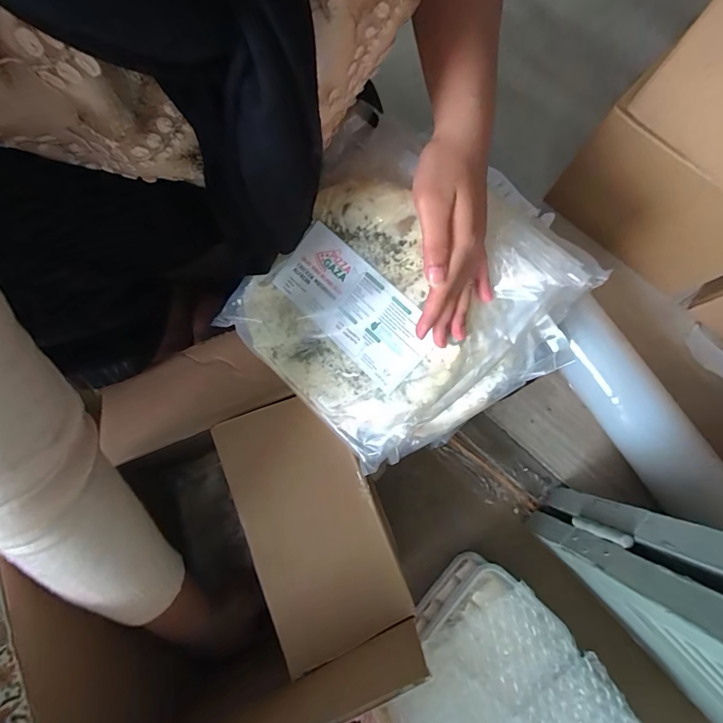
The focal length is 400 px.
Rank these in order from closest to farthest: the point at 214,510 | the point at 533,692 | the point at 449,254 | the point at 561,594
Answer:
the point at 449,254 → the point at 533,692 → the point at 214,510 → the point at 561,594

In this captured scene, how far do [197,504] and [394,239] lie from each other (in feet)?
1.23

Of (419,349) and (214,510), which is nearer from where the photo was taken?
(419,349)

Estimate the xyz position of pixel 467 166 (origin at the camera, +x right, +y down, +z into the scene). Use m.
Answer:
(0.067, -0.123, 0.249)

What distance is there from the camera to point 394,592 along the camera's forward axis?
34.5cm

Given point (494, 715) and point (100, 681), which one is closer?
point (100, 681)

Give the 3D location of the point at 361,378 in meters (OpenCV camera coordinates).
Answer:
(0.000, 0.015, 0.346)

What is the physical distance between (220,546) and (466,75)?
49.4 cm

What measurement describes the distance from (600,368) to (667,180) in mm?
218

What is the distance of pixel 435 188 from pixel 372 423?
0.19m

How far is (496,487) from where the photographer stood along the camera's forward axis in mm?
517

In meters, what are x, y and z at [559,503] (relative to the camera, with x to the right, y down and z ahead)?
(0.234, 0.169, 0.469)

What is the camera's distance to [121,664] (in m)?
0.29

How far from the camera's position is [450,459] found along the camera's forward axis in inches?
20.62

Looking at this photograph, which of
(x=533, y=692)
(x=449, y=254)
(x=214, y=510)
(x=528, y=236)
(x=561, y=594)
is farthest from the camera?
(x=561, y=594)

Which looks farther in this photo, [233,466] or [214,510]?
[214,510]

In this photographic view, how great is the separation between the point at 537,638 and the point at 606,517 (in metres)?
0.14

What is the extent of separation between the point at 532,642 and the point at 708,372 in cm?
42.1

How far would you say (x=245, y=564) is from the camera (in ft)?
1.46

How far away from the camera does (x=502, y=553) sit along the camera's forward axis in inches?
20.10

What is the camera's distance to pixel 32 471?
204 mm

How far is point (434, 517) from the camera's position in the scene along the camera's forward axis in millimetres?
509

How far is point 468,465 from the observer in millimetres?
523
